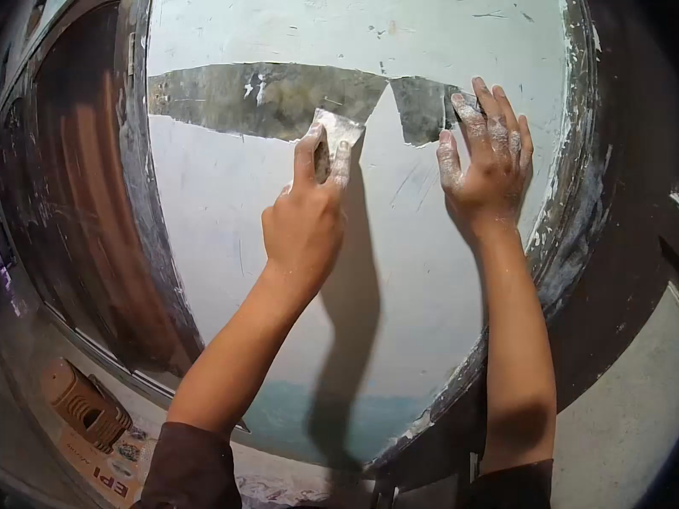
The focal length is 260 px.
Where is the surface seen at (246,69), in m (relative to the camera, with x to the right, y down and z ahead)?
(-0.105, -0.222, 0.238)

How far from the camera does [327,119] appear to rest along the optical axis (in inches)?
10.33

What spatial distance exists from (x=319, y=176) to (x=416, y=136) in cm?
11.8

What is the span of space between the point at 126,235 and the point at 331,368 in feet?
3.131

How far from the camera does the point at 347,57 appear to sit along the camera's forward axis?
0.732ft

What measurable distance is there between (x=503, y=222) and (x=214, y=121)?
368 mm

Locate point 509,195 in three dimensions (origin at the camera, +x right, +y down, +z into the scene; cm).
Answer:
(18.7, -6.4, 23.6)

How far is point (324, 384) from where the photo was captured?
552mm

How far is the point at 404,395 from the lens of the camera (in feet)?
1.730

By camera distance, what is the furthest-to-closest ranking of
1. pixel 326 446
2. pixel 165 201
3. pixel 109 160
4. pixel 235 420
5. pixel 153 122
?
1. pixel 326 446
2. pixel 109 160
3. pixel 165 201
4. pixel 153 122
5. pixel 235 420

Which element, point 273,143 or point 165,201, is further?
point 165,201

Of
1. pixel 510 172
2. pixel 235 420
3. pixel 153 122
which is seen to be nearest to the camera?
pixel 510 172

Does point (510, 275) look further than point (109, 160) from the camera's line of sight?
No

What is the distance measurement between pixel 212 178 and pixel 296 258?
0.196 m

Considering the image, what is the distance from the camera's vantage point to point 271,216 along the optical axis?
0.248 metres

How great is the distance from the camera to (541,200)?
10.23 inches

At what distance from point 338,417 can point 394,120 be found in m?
0.723

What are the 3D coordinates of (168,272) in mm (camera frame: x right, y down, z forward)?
(-354, 37, 457)

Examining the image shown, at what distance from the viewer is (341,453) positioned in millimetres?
872

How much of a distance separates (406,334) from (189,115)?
0.478 m

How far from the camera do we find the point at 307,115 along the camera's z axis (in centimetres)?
26.6

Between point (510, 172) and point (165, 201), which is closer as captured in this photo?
point (510, 172)

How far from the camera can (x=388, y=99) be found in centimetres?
24.4
